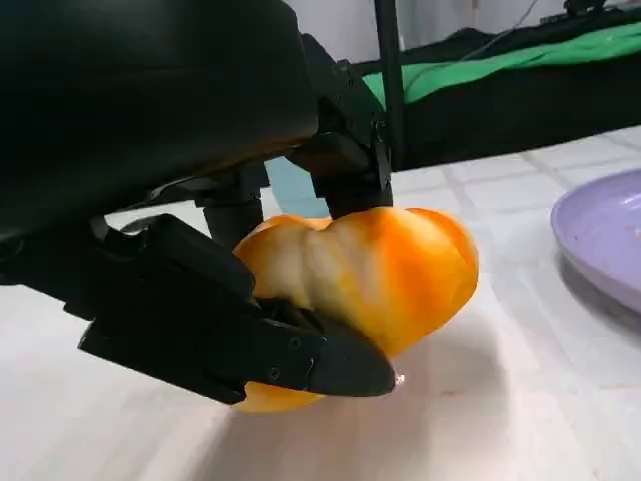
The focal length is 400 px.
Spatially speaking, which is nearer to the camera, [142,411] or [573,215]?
[142,411]

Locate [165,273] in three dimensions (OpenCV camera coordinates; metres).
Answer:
(-0.033, 0.006, 0.082)

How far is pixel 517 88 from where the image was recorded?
0.460 meters

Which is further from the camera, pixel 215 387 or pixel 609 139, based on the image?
pixel 609 139

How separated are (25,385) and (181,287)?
22.1 centimetres

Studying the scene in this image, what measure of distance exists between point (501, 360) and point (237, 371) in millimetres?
126

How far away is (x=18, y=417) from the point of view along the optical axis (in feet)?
0.670

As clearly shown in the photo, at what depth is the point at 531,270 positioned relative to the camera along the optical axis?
0.228m

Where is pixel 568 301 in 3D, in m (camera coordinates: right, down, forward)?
(0.121, 0.030, 0.196)

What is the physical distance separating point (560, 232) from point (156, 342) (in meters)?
0.200

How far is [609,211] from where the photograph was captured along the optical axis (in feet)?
0.790

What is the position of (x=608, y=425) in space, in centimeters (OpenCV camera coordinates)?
(9.5, 6.2, 13.2)

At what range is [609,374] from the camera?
15.0 cm

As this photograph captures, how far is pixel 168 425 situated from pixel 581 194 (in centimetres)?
26.0

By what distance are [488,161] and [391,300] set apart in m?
0.390

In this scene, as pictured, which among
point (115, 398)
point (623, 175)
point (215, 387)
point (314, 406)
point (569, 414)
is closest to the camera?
point (215, 387)

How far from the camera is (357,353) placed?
10.6cm

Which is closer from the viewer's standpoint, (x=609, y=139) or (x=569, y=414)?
(x=569, y=414)

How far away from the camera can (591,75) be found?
0.444 metres

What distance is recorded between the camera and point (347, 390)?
4.09 inches

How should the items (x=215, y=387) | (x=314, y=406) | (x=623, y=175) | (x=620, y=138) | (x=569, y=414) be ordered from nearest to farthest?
(x=215, y=387) < (x=569, y=414) < (x=314, y=406) < (x=623, y=175) < (x=620, y=138)

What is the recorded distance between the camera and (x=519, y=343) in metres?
0.177

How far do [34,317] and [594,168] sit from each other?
0.505 m
